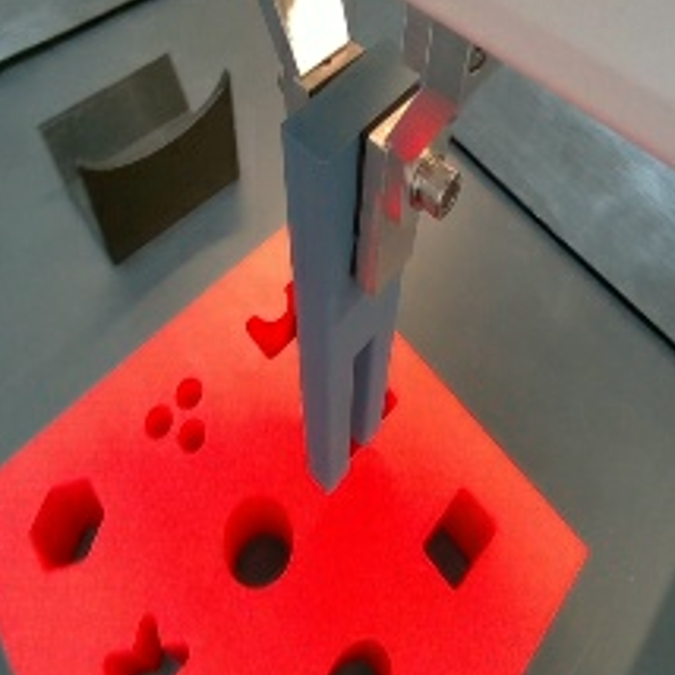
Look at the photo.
Please identify which of pixel (493, 162) and pixel (238, 361) is nearest the camera.
a) pixel (238, 361)
b) pixel (493, 162)
Answer: a) pixel (238, 361)
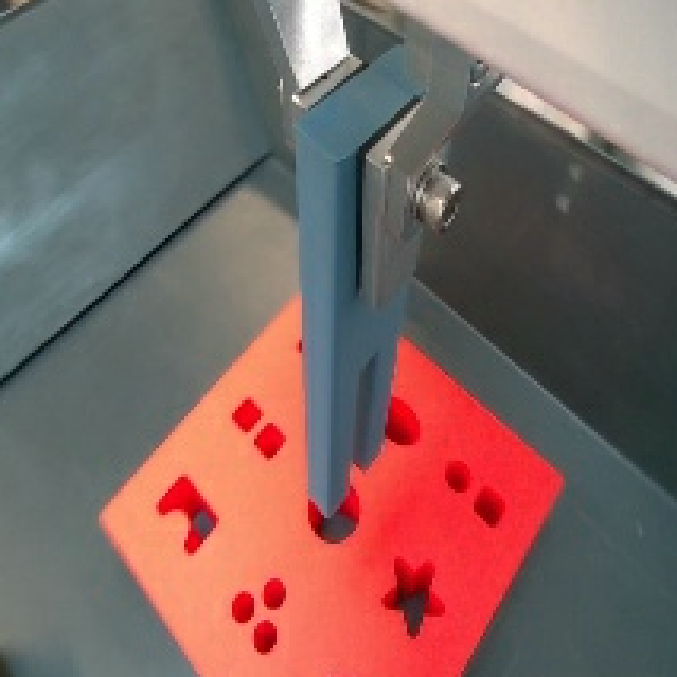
Please identify which of pixel (287, 405) and pixel (475, 592) is nearest the camera.
a) pixel (287, 405)
b) pixel (475, 592)
Answer: b) pixel (475, 592)
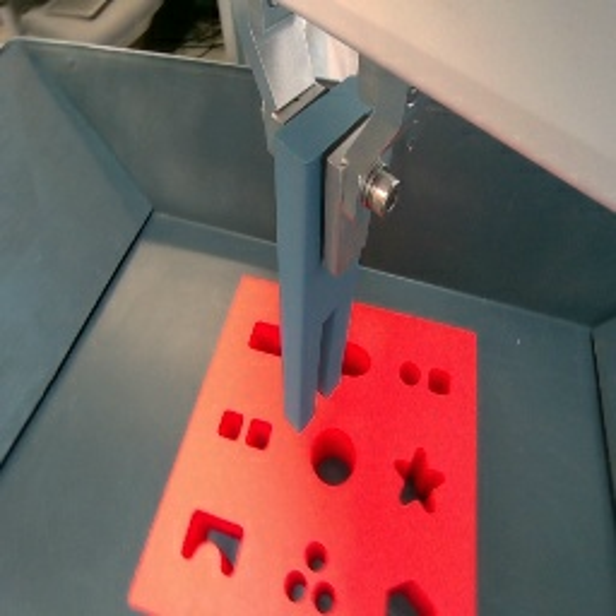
Please identify which of pixel (30, 239) and pixel (537, 549) is nearest the camera.
a) pixel (30, 239)
b) pixel (537, 549)
Answer: b) pixel (537, 549)
